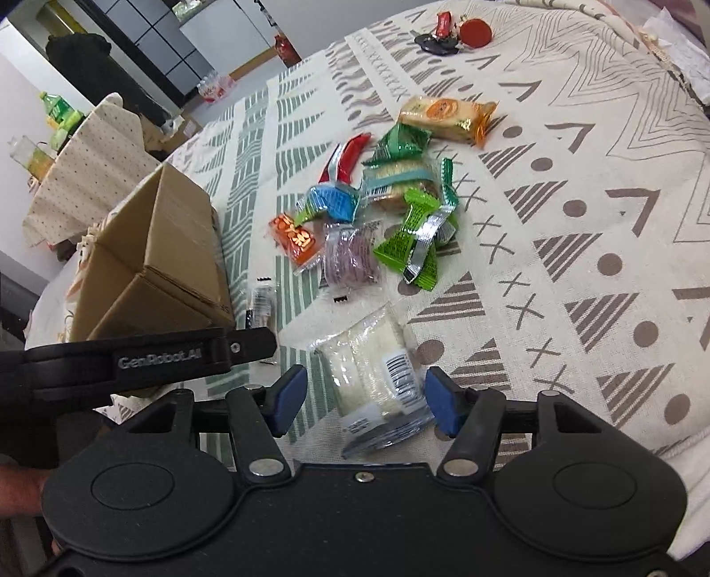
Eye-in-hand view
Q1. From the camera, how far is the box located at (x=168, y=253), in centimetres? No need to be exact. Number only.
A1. 22

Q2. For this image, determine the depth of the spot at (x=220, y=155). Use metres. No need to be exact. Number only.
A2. 0.48

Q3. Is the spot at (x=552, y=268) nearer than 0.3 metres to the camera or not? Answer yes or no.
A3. Yes

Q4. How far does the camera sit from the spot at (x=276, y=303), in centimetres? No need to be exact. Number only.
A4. 26

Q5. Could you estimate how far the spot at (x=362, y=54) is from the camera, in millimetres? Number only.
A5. 418

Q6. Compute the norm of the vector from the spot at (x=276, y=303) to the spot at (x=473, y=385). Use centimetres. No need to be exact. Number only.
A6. 16

